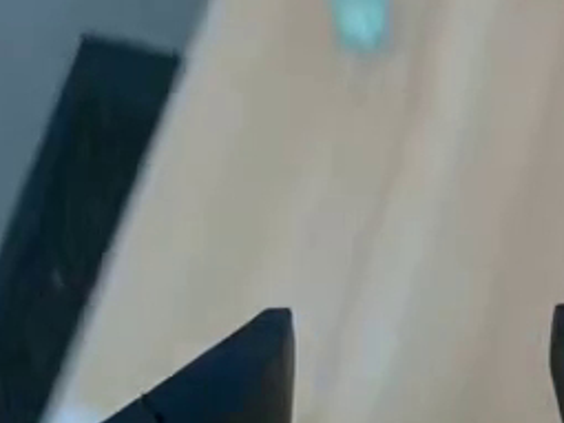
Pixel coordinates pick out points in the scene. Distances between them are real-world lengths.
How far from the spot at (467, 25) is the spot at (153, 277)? 16.7 cm
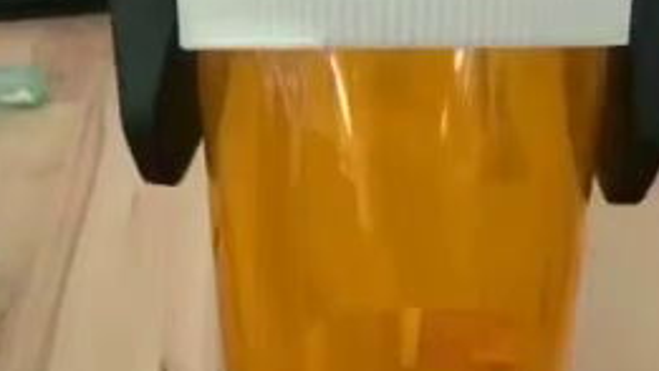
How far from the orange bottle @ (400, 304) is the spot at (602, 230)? 34.9 cm
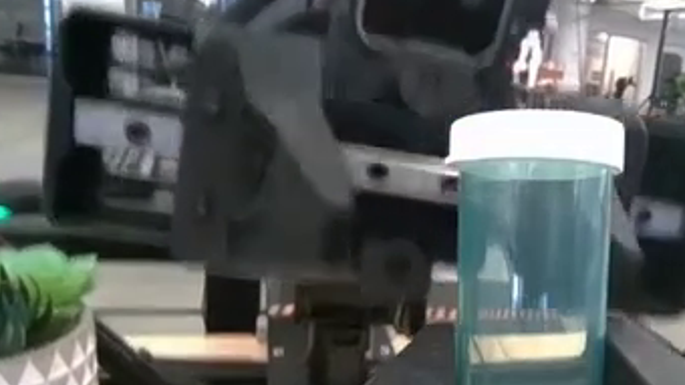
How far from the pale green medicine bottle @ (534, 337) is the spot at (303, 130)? 7.7 cm
